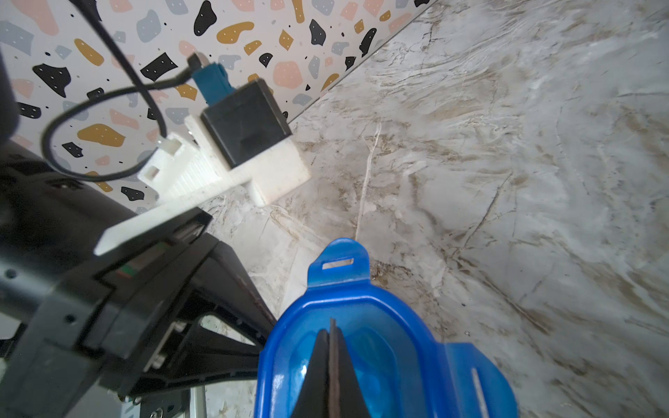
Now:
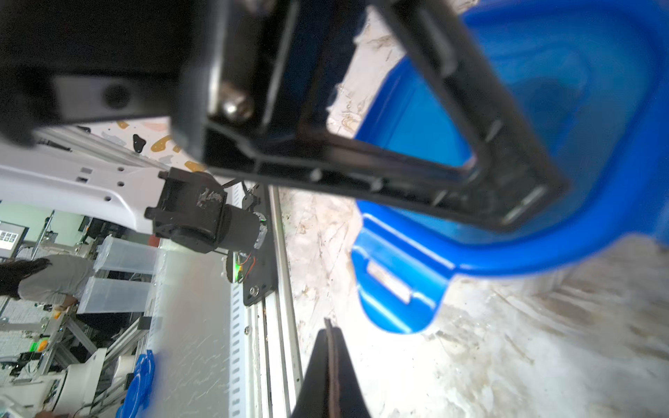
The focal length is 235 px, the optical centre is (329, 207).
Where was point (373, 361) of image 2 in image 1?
out of view
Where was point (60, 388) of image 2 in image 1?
out of view
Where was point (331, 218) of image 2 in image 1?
hidden
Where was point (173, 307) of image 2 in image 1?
out of view
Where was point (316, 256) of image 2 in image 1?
hidden
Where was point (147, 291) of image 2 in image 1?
out of view
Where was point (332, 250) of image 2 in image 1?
hidden
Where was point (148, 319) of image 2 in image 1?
out of view
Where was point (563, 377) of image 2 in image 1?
out of view
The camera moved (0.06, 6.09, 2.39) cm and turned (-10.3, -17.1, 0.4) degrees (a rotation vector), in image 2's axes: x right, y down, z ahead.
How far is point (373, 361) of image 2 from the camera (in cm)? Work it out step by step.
In image 1: out of view, so can't triangulate
Depth ≈ 21.0 cm
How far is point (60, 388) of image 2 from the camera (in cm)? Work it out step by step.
In image 1: out of view, so can't triangulate
Depth ≈ 62.5 cm
